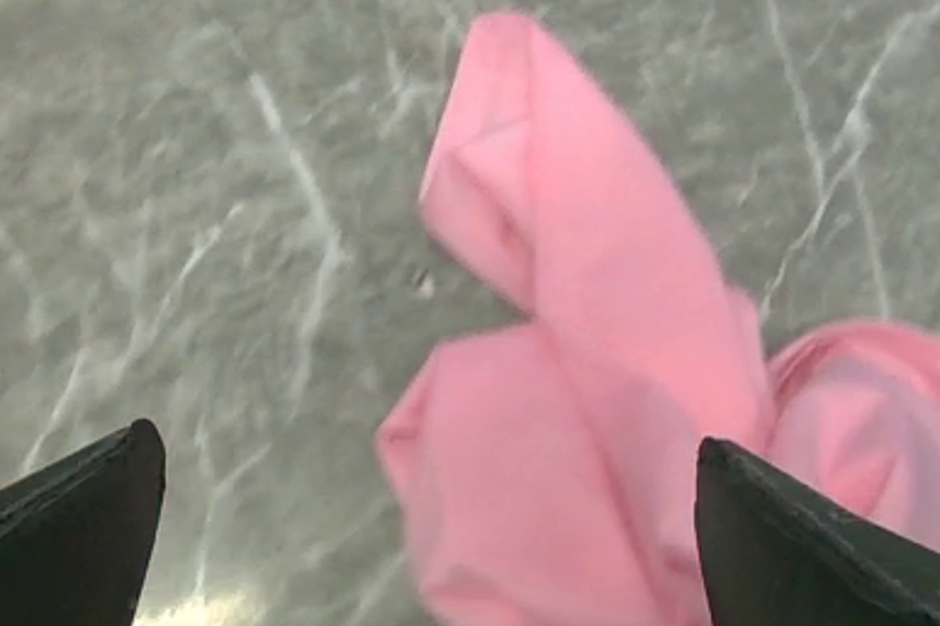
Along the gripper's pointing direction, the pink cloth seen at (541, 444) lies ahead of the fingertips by 11.6 cm.
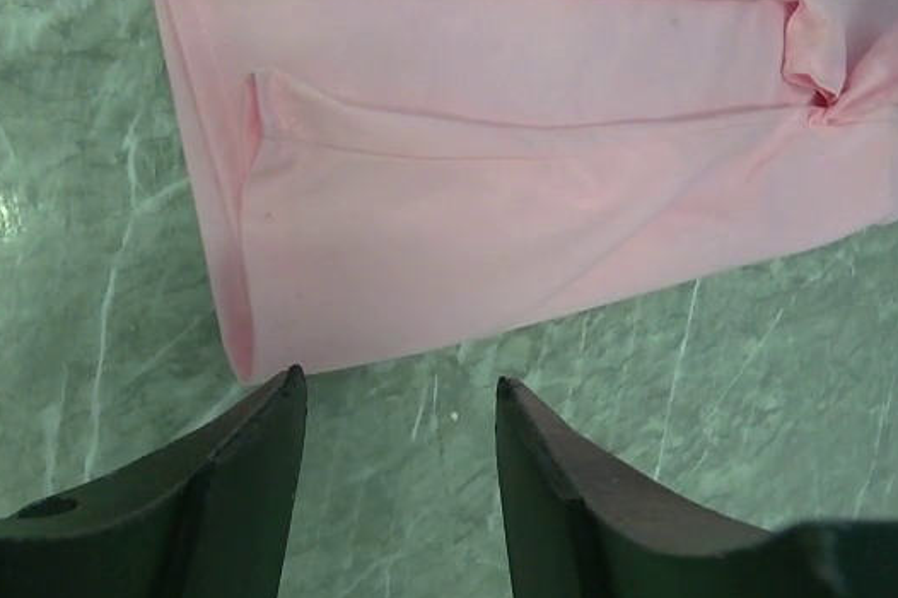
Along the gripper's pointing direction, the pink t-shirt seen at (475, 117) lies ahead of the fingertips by 17.2 cm.
